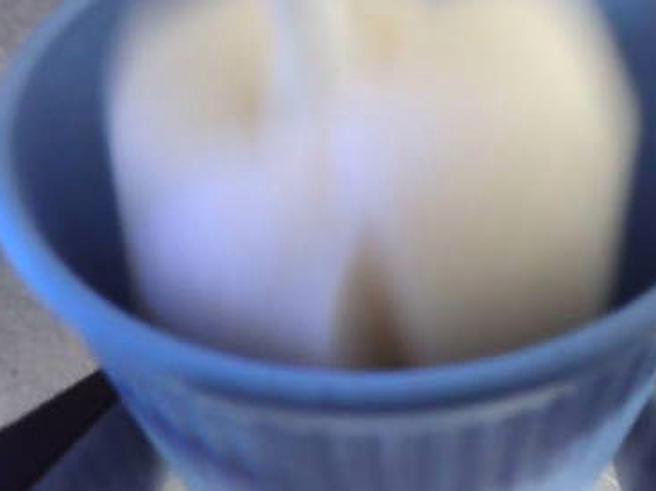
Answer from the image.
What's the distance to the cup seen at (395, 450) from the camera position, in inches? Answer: It's 2.7 in away.
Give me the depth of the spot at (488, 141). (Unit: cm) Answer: 11.9 cm from the camera.
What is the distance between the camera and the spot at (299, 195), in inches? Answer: 4.8 in, roughly.
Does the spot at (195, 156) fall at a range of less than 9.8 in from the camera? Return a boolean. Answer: True
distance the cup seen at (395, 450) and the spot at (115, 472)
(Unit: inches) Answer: Around 1.6 in.
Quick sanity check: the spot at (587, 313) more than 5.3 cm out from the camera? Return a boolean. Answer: True
